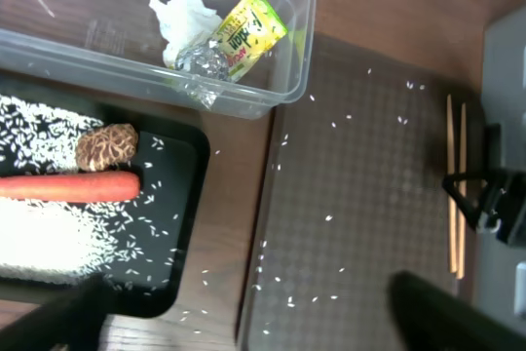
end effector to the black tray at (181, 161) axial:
24.2 cm
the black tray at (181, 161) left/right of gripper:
Left
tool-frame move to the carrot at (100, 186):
Left by 14.3 cm, then down by 6.9 cm, then forward by 19.3 cm
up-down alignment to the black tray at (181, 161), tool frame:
Down by 6.4 cm
